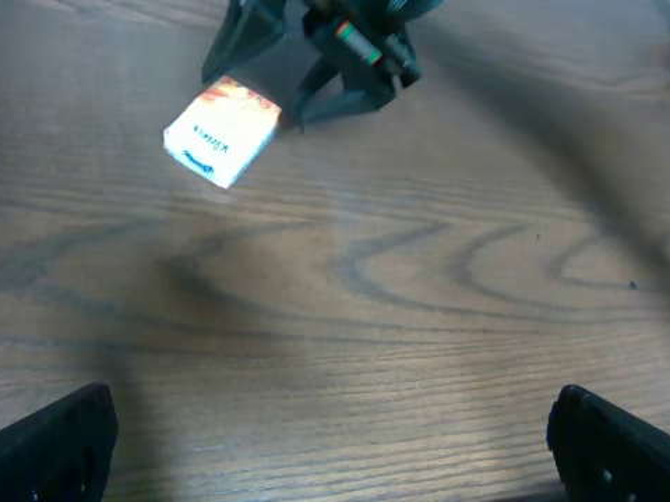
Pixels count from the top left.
1. What's the additional depth of the spot at <652, 109> compared with the spot at <585, 307>? (in inches)
approx. 6.9 in
2. What distance is the spot at <346, 377> from the camera at? (in inches)
approx. 11.6 in
3. What is the distance between the camera and the spot at <256, 260>? (in inches)
approx. 12.0 in
4. Which one is closer up, the spot at <395, 123> or the spot at <318, 388>?
the spot at <318, 388>
5. How far is the spot at <56, 23> from me, looking through this camera? (in inches)
approx. 12.8 in
6. Any idea how far the spot at <395, 123> is from the spot at <652, 109>? (in inches)
approx. 15.0 in
